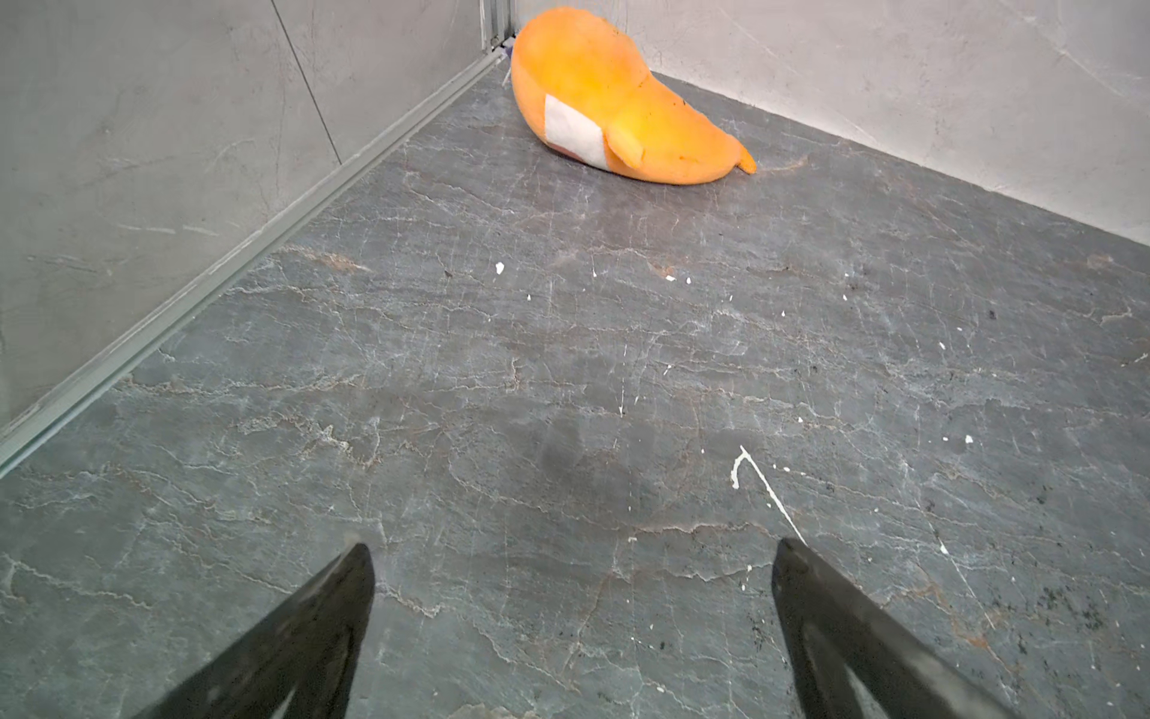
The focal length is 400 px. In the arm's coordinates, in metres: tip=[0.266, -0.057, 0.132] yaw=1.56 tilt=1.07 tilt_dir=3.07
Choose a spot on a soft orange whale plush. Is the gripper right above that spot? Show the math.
Soft orange whale plush: pixel (616, 105)
Where the gripper would land: (548, 604)
Error right in the picture ≈ 0.040 m
Error up in the picture ≈ 0.305 m
Picture right, in the arm's axes = (cos(yaw), sin(yaw)) = (cos(1.56), sin(1.56)) = (0.011, 1.000)
Picture up, in the arm's axes = (-sin(yaw), cos(yaw)) = (-1.000, 0.011)
Move = error right × picture right + error up × picture up = 0.040 × (0.011, 1.000) + 0.305 × (-1.000, 0.011) = (-0.305, 0.043) m
Goal = tip + move = (0.266, -0.057) + (-0.305, 0.043) = (-0.039, -0.014) m
Length of the move = √((-0.305)² + 0.043²) = 0.308 m
Lined up (within 0.02 m)? 0.308 ≥ 0.02, so no
